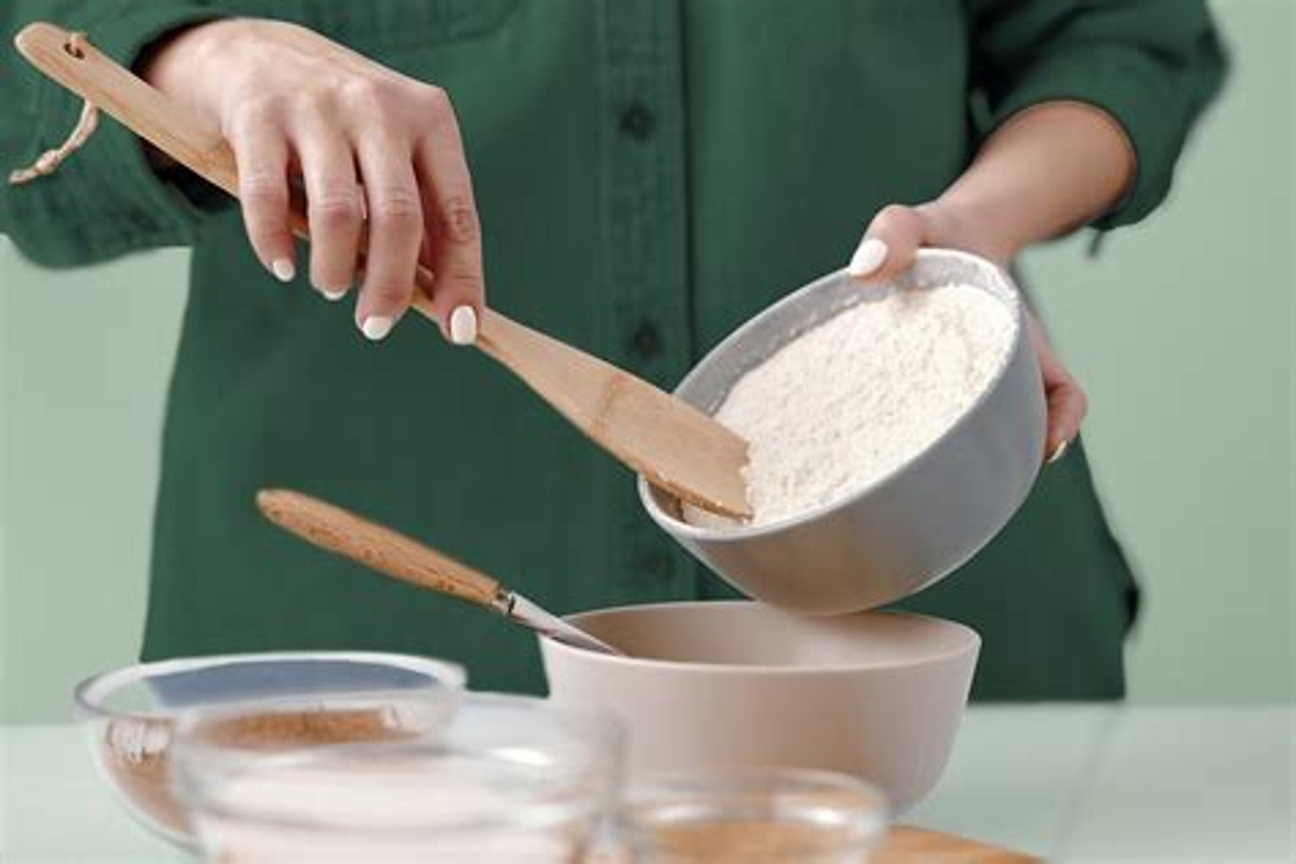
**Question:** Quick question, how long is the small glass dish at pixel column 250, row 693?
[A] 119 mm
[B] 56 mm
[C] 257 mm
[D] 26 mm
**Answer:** A

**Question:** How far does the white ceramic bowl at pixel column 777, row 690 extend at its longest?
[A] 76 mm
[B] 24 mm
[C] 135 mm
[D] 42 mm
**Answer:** C

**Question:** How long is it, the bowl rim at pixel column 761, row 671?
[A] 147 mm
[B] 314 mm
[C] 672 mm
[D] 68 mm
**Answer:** A

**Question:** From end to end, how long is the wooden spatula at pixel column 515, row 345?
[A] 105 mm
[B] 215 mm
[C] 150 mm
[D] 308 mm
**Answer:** D

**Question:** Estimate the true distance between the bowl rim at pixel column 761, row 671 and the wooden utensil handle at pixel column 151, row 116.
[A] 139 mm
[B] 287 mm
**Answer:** B

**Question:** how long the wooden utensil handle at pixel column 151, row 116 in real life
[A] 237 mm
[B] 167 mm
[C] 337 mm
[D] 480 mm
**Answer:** B

